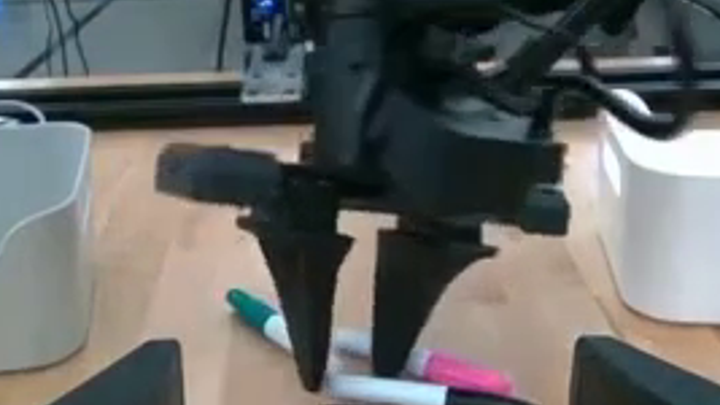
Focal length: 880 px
what depth is pixel x=28, y=149 at
Report lengths in mm. Return JSON.
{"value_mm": 490}
Is pixel x=543, y=282 farther from the camera than pixel x=416, y=355? Return JSON.
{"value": true}
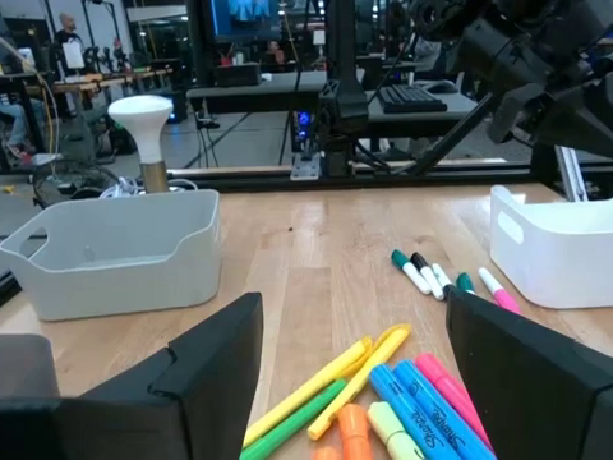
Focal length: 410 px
what depth is pixel x=378, y=176 at
Report lengths in mm. Return JSON.
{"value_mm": 746}
Is pixel x=139, y=105 farther from the camera than pixel x=144, y=300? Return JSON.
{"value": true}
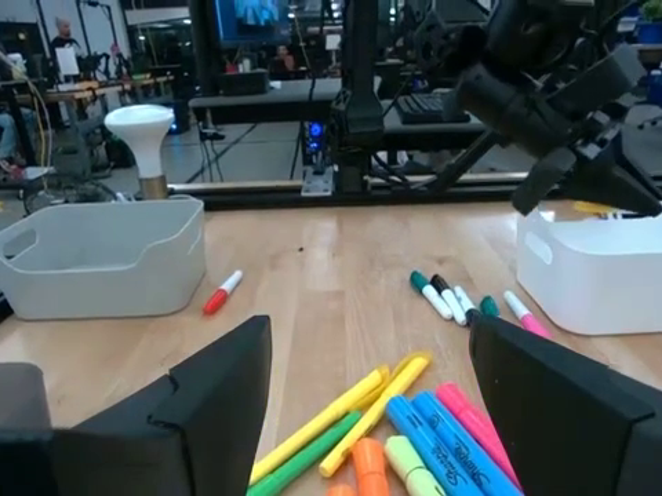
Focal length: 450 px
what depth is pixel x=2, y=285 at
Report lengths in mm. Return JSON.
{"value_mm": 430}
Is pixel x=356, y=124 farther from the camera than pixel x=513, y=451? Return JSON.
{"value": true}
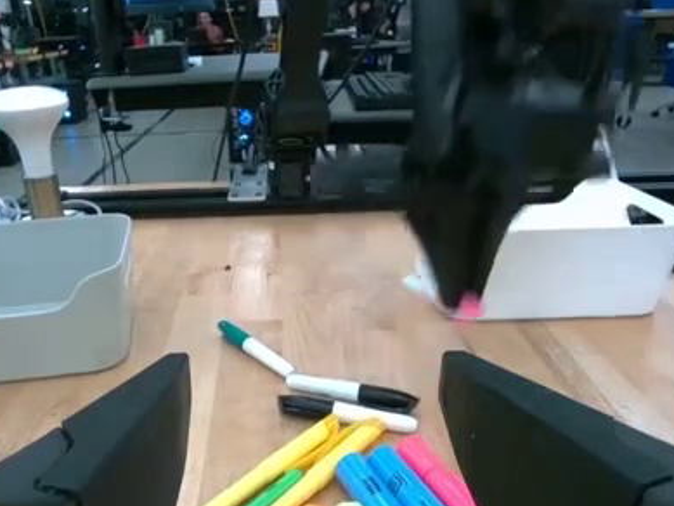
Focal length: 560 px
what depth is pixel x=52, y=297 at
Report lengths in mm. Return JSON.
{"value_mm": 485}
Is pixel x=64, y=51 farther from the camera than pixel x=499, y=470? Return JSON.
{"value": true}
